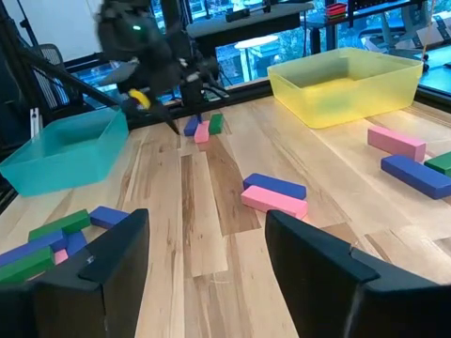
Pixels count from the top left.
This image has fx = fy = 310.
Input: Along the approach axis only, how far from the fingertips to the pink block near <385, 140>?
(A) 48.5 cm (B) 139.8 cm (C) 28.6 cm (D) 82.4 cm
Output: (C) 28.6 cm
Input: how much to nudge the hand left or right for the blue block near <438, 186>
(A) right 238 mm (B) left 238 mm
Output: (A) right 238 mm
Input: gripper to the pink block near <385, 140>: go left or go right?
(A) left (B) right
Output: (B) right
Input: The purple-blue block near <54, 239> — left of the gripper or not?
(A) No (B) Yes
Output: (B) Yes
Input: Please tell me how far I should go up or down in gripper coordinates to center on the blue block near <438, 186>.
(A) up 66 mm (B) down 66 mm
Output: (B) down 66 mm
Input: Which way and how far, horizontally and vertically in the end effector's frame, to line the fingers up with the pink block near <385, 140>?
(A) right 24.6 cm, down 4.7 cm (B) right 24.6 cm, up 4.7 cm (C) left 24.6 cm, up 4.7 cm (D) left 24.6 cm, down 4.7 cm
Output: (A) right 24.6 cm, down 4.7 cm
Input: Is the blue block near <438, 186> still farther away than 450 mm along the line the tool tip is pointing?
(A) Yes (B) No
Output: (B) No
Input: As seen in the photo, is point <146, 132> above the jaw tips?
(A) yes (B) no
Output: (A) yes
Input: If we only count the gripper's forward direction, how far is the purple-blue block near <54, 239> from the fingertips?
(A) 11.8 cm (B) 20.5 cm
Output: (B) 20.5 cm
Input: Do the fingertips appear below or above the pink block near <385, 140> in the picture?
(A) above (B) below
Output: (B) below
